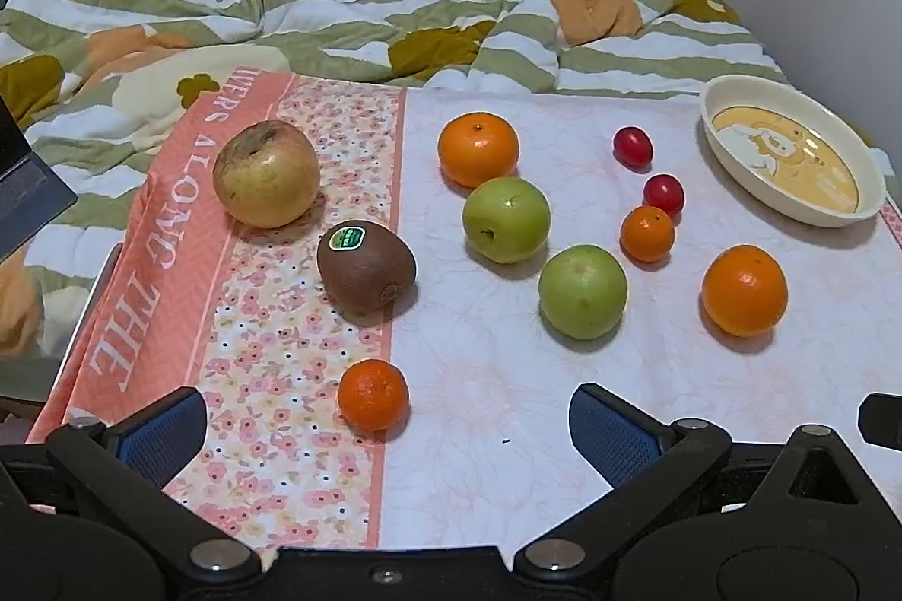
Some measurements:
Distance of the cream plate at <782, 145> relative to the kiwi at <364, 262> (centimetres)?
42.3 centimetres
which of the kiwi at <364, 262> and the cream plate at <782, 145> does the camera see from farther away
The cream plate
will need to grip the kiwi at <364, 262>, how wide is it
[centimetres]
5.2 centimetres
